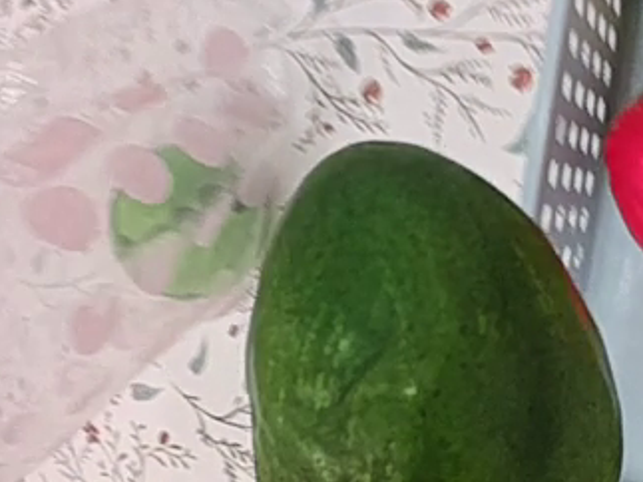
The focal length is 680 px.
how far away is pixel (446, 477) from the camera in this shot
Answer: 0.073 m
Pixel (474, 303) and pixel (313, 104): how much farther off is the second one?
Answer: 0.276 m
Work out how far pixel (399, 82) is from the camera's viewpoint.
Answer: 0.323 m
Quick sanity check: pixel (383, 307) more than 0.03 m out from the camera? Answer yes or no.
Answer: yes
Estimate how far from the lens pixel (389, 369) is.
Answer: 0.075 m
In three-dimensional space, how far apart are pixel (389, 369) and pixel (446, 477)?
Answer: 0.014 m
Find out if pixel (592, 160) is farther than 0.1 m from the camera
Answer yes or no.
Answer: yes
Work out how far pixel (474, 303) is from pixel (592, 160).
Answer: 0.191 m
